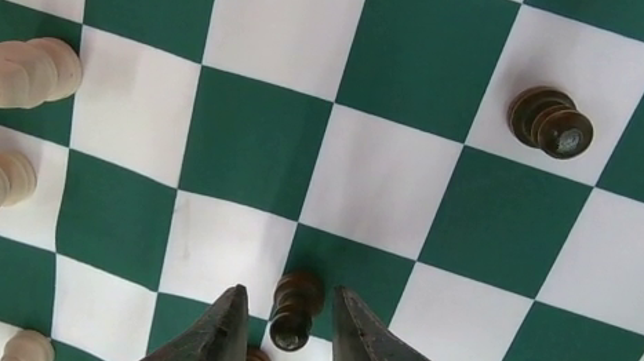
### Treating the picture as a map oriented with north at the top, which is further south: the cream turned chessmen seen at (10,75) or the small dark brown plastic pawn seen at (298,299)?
the small dark brown plastic pawn

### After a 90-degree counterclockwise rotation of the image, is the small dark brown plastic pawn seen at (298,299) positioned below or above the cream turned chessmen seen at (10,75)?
above

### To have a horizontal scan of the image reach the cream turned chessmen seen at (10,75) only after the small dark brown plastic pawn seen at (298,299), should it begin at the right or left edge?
right

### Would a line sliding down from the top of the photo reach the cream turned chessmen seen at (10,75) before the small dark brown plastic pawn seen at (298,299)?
yes

